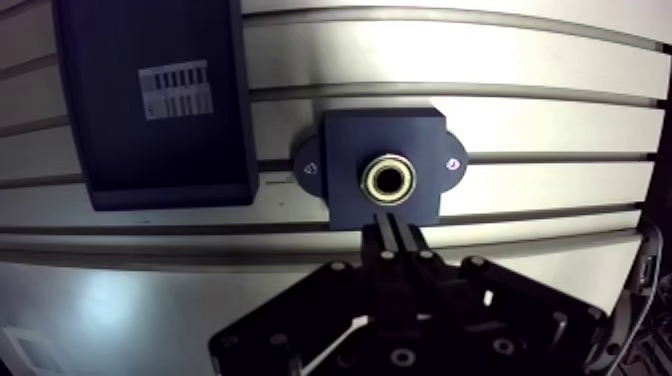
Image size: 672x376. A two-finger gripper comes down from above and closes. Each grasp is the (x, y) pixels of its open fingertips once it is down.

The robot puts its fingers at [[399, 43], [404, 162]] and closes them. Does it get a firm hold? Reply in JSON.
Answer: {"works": false, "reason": "finger_hits_object"}

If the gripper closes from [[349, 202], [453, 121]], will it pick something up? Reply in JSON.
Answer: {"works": false, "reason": "finger_hits_object"}

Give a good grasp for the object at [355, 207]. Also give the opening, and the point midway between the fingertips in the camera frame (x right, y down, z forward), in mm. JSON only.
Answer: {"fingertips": [[365, 98], [372, 209]], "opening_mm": 79, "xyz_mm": [31, -23, 251]}

